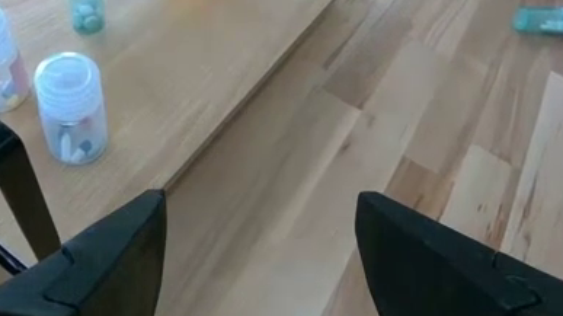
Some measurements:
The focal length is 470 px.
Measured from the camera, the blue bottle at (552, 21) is 473 mm away.
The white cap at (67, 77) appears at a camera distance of 240 mm.
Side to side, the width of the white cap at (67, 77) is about 30 mm.
